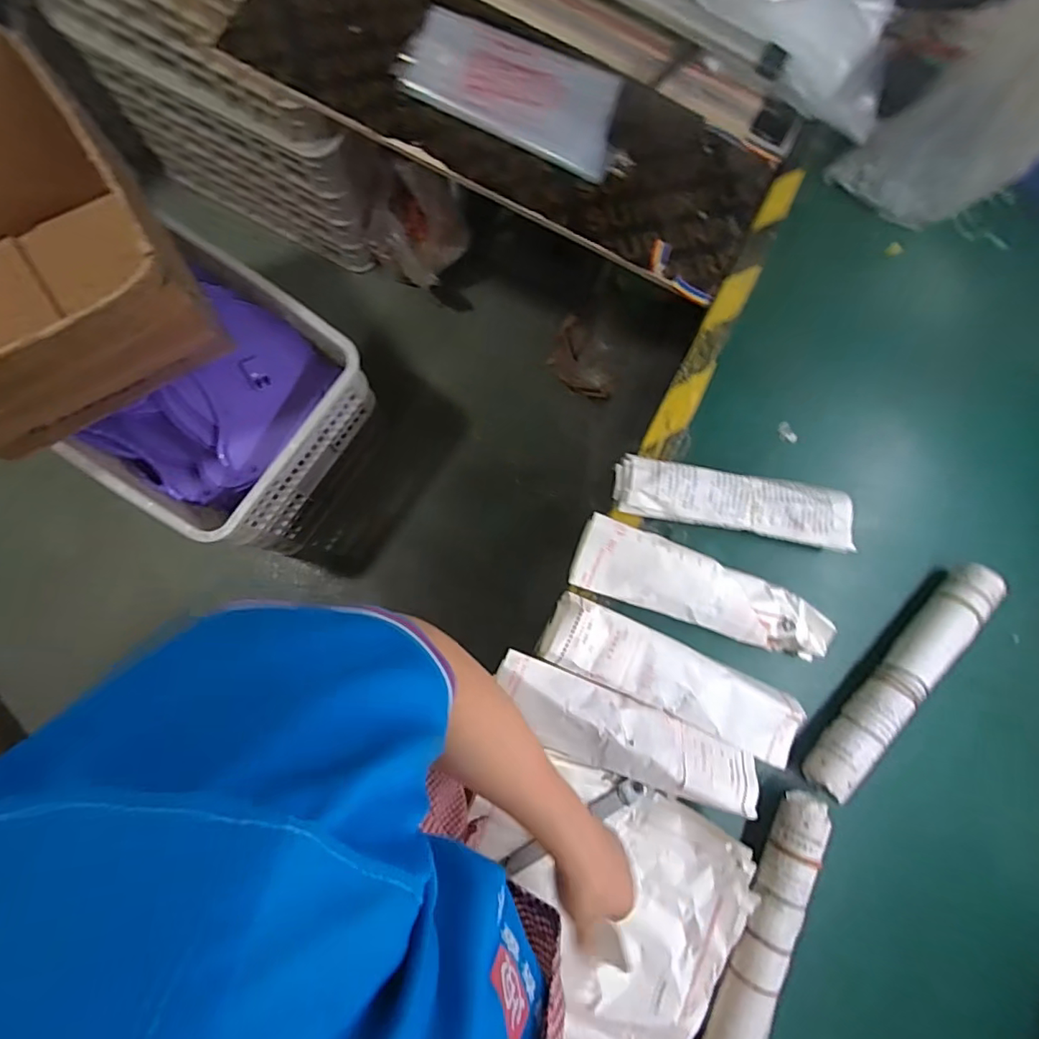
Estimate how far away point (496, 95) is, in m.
0.685
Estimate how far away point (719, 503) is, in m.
0.613
